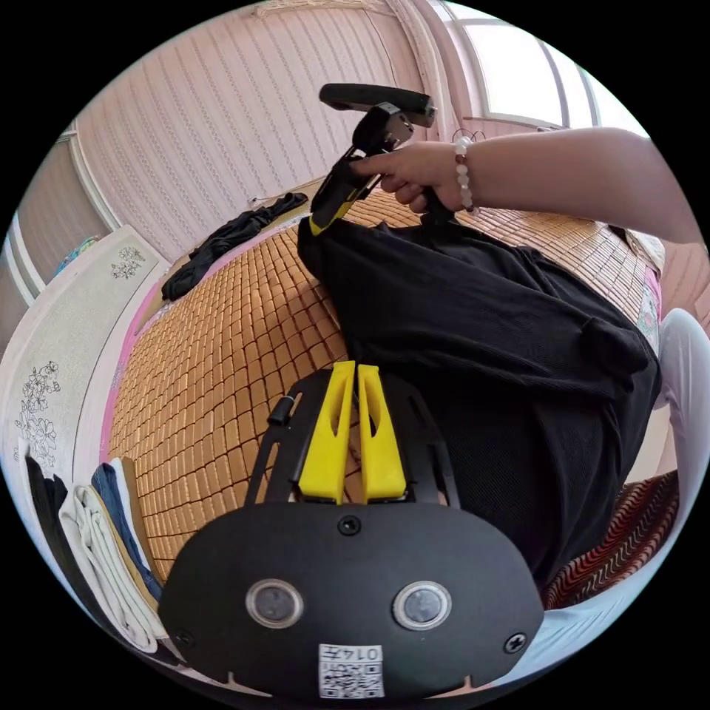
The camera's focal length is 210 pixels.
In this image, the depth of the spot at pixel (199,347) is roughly 36.8 cm.
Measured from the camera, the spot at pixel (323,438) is 7.6 cm away.
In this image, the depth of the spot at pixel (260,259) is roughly 51.7 cm.
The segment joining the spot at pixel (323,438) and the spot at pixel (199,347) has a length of 44.2 cm.
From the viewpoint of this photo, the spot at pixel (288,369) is 27.1 cm away.
